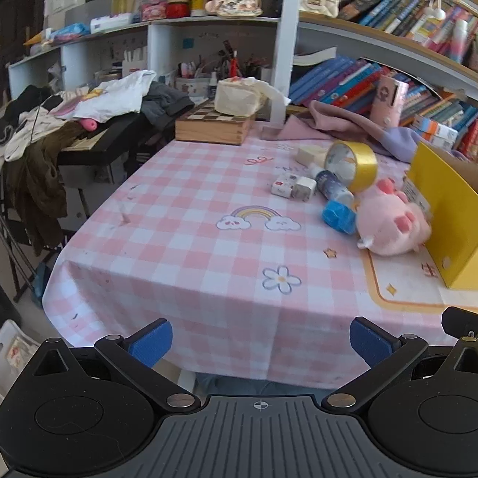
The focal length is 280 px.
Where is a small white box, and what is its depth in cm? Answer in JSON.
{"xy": [283, 184], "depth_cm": 40.4}
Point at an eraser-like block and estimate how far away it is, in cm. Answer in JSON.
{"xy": [309, 154], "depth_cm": 48.2}
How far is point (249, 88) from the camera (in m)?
0.502
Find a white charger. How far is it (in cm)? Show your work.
Location: (303, 188)
Edge pixels: (300, 200), (306, 177)
Span in the image = √((306 − 300)² + (200 − 177)²) = 24 px
Actual span ≈ 3.6 cm
Depth = focal length × actual span ÷ span in the image = 280 × 3.6 ÷ 24 = 42.0 cm
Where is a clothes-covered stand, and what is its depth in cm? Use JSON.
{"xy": [59, 125], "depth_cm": 50.4}
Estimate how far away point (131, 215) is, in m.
0.339
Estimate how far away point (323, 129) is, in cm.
60.3
